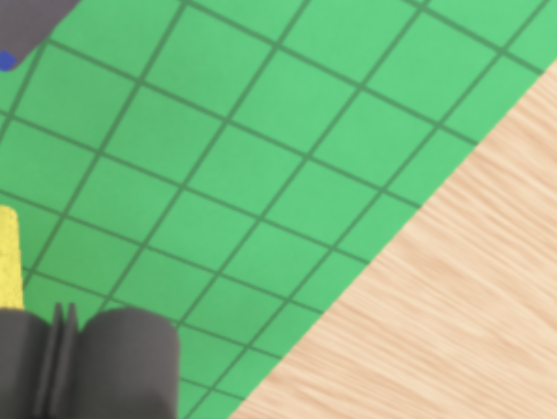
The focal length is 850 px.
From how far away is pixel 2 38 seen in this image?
18.1cm

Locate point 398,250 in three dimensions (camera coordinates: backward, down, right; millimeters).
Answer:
(-236, 11, 33)

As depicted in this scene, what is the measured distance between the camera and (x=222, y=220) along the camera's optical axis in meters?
0.221

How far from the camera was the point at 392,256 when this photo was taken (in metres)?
0.237

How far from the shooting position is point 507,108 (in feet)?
0.671

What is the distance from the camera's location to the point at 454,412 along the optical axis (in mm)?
286

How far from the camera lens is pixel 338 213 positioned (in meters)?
0.222

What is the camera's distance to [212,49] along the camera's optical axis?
0.617ft

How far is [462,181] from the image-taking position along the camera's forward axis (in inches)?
8.72

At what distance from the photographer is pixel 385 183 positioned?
21.7cm
